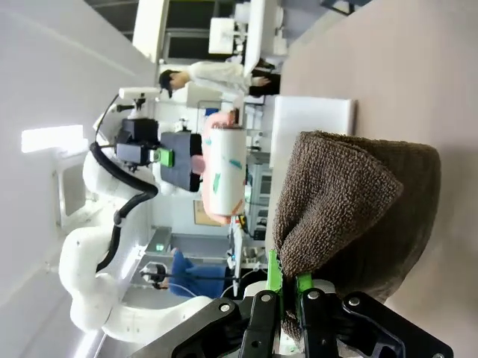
Measured from the camera, the cloth at <357, 205> is 11 cm away.
A ruler laid along the white container at <226, 163> would read about 10 cm.
The true width of the white container at <226, 163> is 4 cm.
